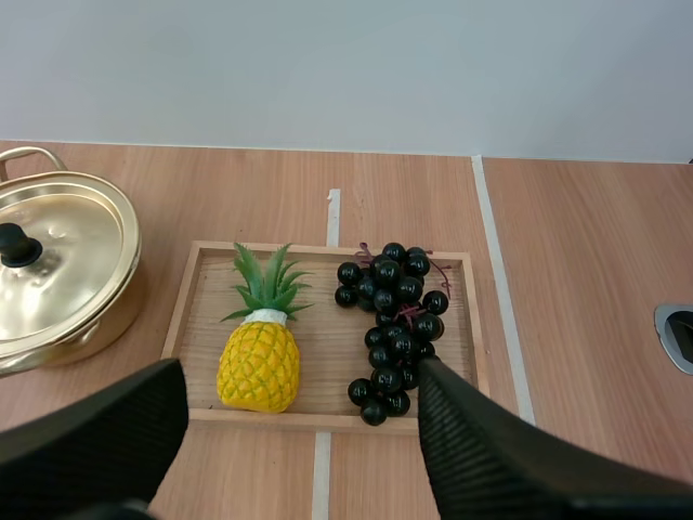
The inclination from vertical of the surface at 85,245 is 83°.
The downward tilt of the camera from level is 58°.
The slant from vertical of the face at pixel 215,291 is 89°.
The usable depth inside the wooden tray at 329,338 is 16mm.
